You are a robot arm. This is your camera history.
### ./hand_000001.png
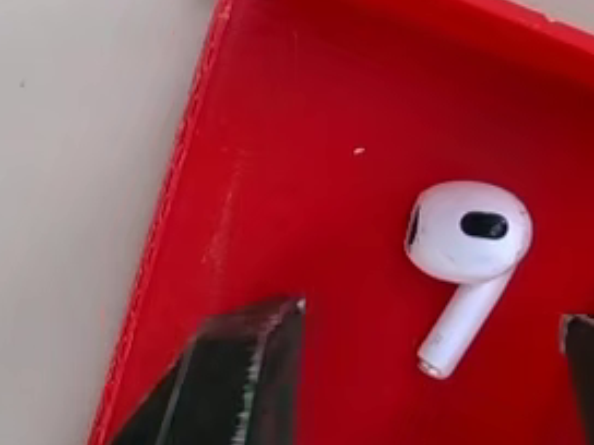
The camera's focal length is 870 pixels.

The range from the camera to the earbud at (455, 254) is 121 mm.
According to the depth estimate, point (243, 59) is 124 mm from the camera.
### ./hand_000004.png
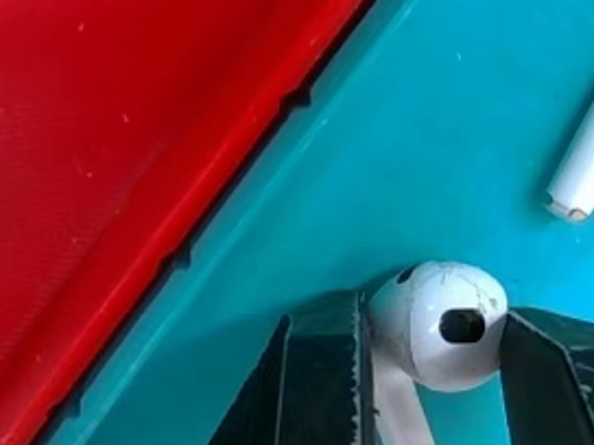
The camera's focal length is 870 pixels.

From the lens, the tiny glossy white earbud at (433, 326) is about 93 mm away.
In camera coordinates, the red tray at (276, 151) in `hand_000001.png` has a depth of 126 mm.
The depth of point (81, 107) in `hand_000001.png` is 123 mm.
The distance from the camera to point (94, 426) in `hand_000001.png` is 130 mm.
